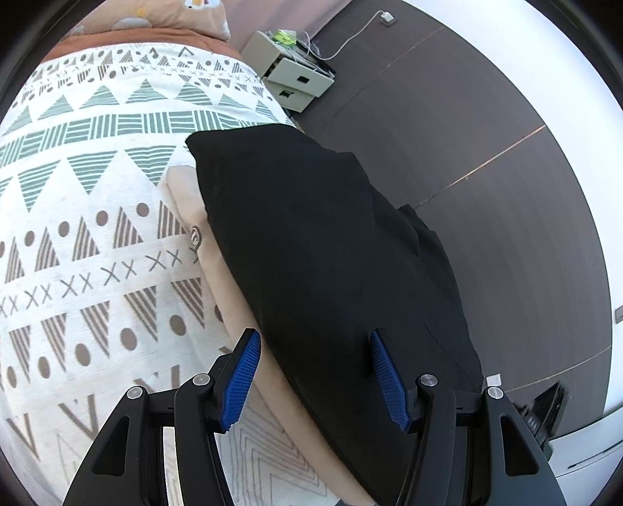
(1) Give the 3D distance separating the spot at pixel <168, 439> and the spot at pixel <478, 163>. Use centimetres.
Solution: Around 124.2cm
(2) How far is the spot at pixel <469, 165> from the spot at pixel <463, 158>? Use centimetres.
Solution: Around 4.3cm
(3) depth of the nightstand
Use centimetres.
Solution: Around 94.1cm
